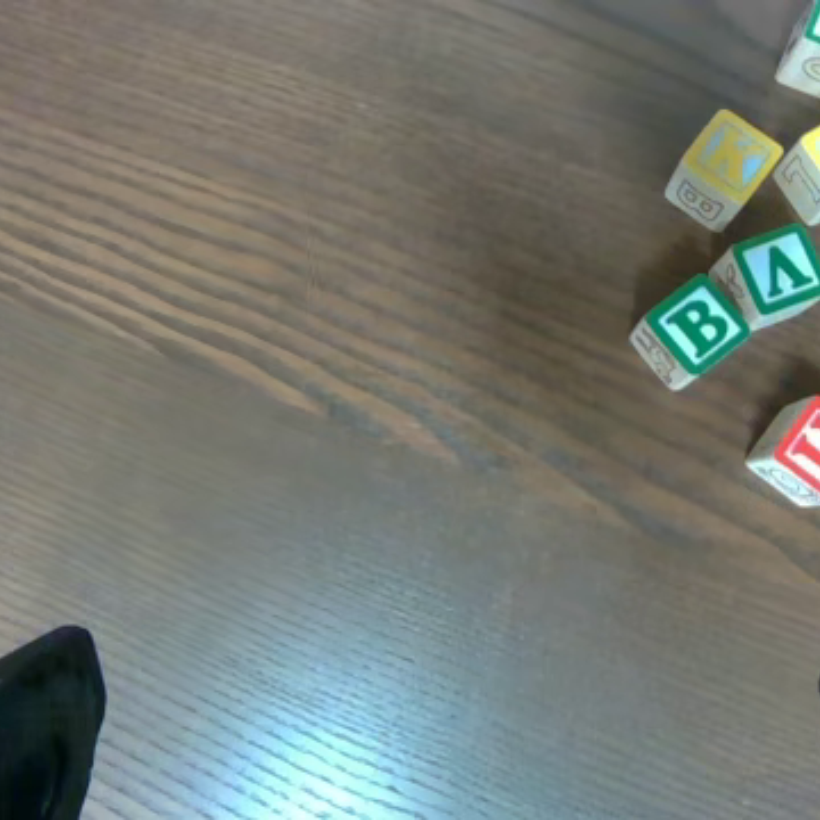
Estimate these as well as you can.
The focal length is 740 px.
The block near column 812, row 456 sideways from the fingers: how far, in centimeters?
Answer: 13.0cm right or so.
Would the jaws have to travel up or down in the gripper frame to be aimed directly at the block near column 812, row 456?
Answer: It's down.
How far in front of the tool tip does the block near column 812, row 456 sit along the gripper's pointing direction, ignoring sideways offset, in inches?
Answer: 6.5in or so.
